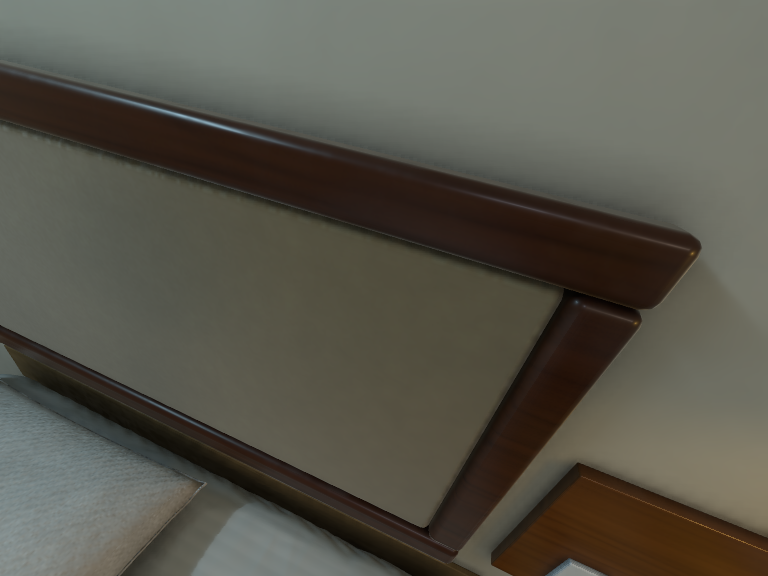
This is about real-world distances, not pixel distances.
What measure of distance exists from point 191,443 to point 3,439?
0.910 ft

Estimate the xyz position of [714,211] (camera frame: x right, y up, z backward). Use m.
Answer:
(0.232, 0.054, -0.210)

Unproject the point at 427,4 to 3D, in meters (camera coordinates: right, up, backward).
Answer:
(0.030, 0.197, -0.209)

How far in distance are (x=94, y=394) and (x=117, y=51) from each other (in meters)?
0.760

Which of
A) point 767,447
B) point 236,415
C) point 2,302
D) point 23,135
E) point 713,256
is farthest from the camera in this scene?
point 2,302

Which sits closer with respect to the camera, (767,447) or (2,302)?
(767,447)

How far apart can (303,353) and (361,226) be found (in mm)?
187

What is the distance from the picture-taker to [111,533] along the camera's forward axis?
41.0cm

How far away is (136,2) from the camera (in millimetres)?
272

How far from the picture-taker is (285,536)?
52.6 centimetres

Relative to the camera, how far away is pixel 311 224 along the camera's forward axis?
277mm

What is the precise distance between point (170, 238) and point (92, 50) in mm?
198

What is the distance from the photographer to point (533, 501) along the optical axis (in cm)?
40.5

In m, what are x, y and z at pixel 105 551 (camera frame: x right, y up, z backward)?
(-0.371, -0.351, -0.399)

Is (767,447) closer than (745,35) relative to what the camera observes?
No

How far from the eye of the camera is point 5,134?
355mm

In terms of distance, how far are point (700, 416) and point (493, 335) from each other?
0.211 metres

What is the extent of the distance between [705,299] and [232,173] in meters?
0.406

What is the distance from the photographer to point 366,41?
0.230 metres

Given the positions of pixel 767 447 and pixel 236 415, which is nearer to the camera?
pixel 767 447

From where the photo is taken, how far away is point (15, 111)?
32.0 centimetres

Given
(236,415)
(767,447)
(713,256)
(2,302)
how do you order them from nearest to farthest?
(713,256)
(767,447)
(236,415)
(2,302)

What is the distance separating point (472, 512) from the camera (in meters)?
0.386
